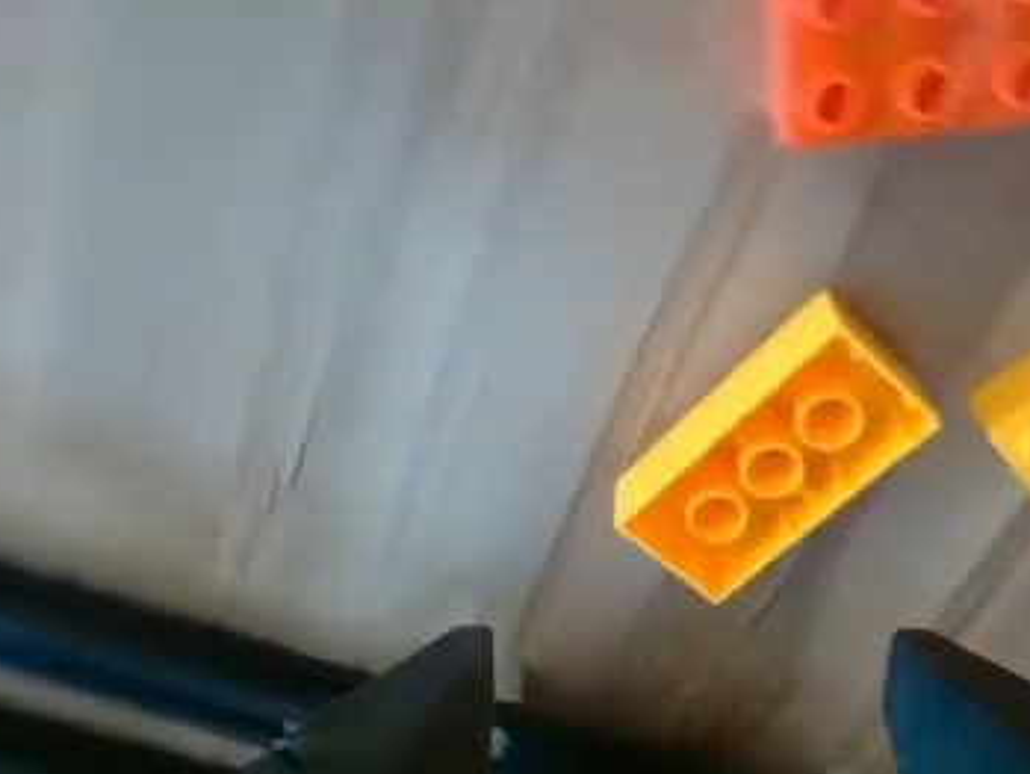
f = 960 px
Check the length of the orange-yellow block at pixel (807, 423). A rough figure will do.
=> 0.06 metres
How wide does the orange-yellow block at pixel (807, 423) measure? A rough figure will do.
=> 0.04 metres
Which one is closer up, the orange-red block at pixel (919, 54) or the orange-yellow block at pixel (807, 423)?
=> the orange-red block
